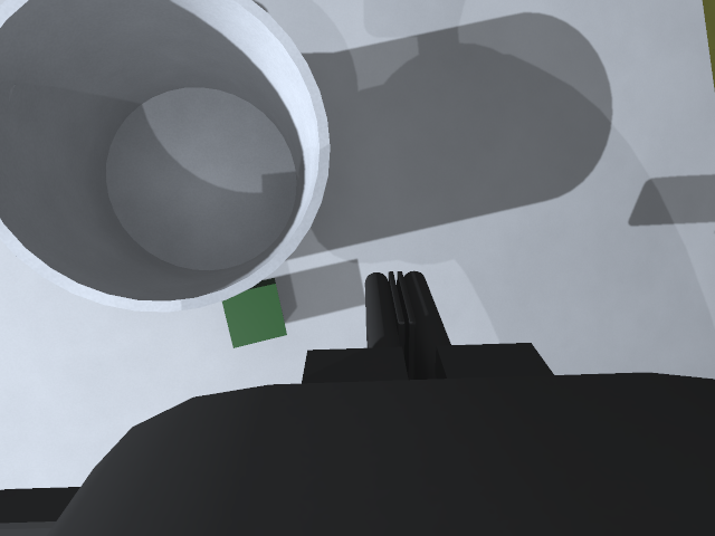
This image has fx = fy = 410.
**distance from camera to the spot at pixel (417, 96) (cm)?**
21.6 centimeters

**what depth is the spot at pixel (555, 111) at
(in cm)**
23.4 centimeters

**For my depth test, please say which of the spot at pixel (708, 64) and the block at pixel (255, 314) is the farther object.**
the spot at pixel (708, 64)

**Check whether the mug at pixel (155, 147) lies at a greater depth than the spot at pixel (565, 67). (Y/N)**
N

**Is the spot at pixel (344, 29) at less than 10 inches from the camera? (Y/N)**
Y

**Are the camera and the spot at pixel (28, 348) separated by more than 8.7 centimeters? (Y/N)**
Y

